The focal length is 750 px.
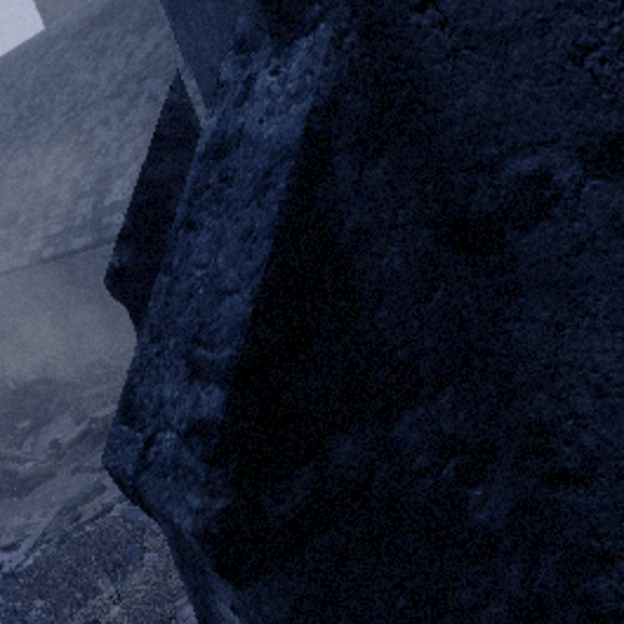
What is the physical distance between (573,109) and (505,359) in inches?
29.9

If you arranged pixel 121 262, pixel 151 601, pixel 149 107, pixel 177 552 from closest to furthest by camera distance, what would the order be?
1. pixel 177 552
2. pixel 121 262
3. pixel 151 601
4. pixel 149 107

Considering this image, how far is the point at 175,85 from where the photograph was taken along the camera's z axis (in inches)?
194

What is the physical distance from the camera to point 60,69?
22.1 m

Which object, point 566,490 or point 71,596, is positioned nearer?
point 566,490

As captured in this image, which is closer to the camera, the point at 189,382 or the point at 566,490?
the point at 189,382

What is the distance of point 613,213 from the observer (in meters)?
2.11

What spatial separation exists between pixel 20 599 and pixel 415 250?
8.68 metres

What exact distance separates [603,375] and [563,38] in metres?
0.94

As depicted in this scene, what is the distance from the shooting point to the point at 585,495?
252cm

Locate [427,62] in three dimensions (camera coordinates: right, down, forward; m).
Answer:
(0.29, -0.68, 2.11)

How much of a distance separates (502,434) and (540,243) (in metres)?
0.63

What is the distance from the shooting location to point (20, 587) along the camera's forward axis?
30.0ft

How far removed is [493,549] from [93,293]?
1752 cm

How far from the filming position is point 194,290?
2.19 meters

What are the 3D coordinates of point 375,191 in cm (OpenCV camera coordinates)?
(15, -33, 213)

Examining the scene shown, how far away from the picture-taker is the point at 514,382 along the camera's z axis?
2.44 m

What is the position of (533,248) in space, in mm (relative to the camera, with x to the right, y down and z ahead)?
(584, -180, 2231)

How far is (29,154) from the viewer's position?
21.1 meters

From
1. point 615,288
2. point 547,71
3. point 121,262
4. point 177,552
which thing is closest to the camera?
point 547,71

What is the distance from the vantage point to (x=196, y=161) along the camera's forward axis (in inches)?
98.3

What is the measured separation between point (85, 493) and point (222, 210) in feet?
33.6

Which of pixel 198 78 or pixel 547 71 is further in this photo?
pixel 198 78
